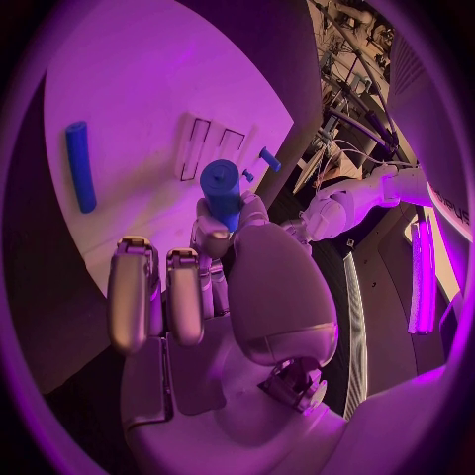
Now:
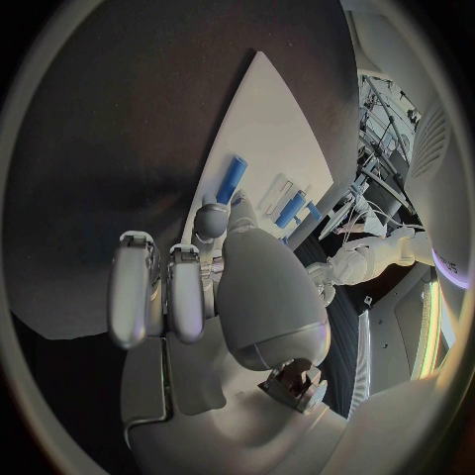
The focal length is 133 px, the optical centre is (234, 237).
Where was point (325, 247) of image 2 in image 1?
[301, 201]
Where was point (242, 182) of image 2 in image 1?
[118, 153]
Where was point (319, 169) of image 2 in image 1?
[264, 102]
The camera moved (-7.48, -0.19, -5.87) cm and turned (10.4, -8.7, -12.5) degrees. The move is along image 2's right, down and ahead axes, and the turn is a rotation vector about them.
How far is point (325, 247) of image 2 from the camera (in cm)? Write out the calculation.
Same point in image 1: (301, 201)
Lens distortion: too large to triangulate
Depth ≈ 225.8 cm
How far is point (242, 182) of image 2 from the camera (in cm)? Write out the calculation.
Same point in image 1: (118, 153)
Lens distortion: too large to triangulate
Depth ≈ 15.0 cm
